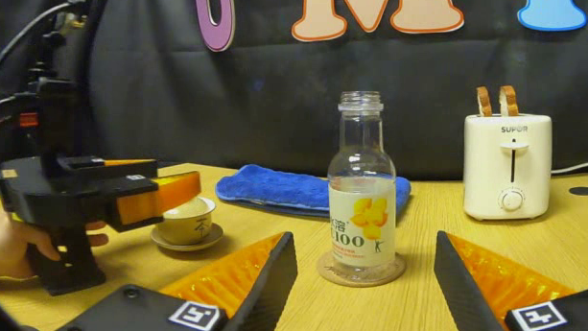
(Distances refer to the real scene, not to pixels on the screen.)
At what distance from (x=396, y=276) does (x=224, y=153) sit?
638mm

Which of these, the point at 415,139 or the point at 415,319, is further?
the point at 415,139

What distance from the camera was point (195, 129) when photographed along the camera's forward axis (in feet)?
2.80

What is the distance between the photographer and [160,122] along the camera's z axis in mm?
878

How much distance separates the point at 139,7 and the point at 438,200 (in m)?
1.10

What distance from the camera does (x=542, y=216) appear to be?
0.36m

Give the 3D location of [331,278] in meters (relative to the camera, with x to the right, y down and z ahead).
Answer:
(0.033, 0.143, 0.318)

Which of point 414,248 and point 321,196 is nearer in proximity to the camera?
point 414,248

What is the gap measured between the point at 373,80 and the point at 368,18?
15.5 centimetres

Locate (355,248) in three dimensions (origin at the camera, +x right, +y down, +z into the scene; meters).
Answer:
(0.055, 0.094, 0.287)

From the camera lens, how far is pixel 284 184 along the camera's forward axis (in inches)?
23.54

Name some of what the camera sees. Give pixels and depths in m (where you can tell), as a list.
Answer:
- blue towel [277, 187]
- water bottle [362, 185]
- toaster [507, 164]: 0.344 m
- coaster [362, 271]: 0.299 m

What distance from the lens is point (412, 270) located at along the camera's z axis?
1.035 feet

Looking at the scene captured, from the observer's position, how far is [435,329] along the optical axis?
8.10 inches

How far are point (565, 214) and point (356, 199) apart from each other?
1.215 ft

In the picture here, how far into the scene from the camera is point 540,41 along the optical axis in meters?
0.42

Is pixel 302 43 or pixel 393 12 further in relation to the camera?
pixel 302 43

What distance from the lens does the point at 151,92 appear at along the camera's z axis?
88.0 centimetres
